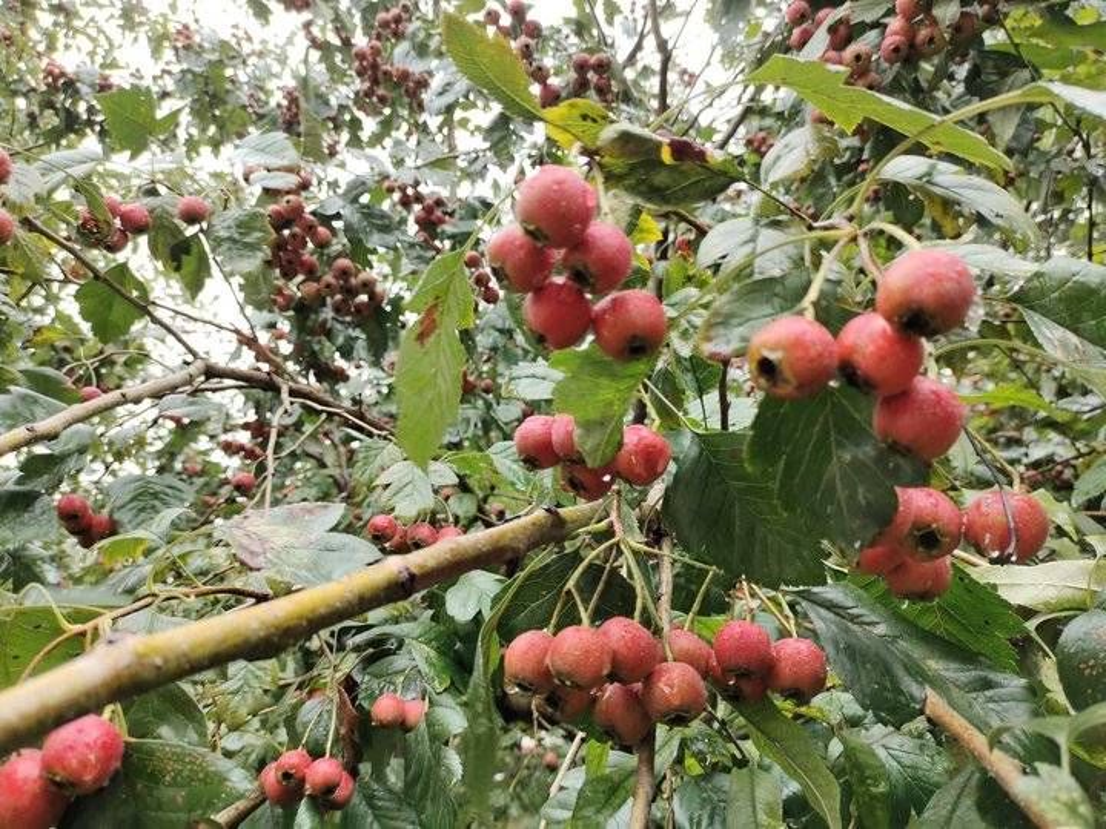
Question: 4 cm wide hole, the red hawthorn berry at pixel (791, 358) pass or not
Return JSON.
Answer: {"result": true}

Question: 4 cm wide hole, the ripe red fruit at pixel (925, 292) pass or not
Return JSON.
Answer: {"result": true}

